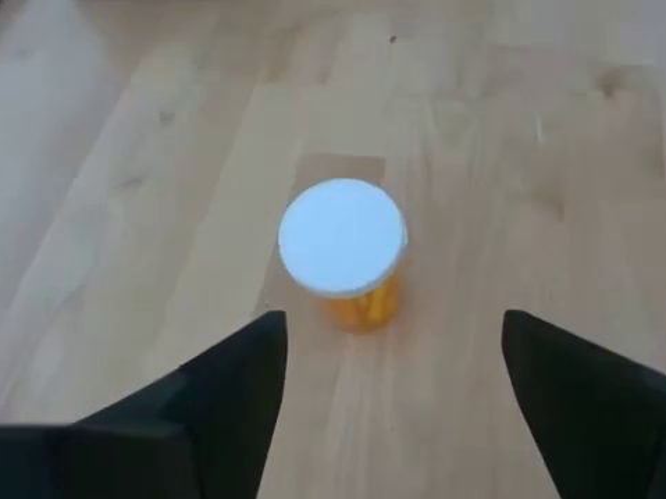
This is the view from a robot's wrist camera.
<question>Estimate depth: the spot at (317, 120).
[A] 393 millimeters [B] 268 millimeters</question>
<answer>B</answer>
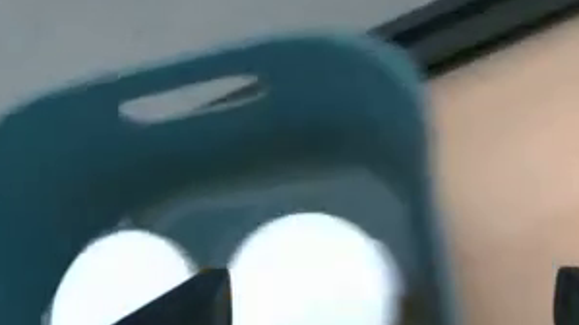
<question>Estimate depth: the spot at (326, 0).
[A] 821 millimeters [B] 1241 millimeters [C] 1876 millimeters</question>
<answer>B</answer>
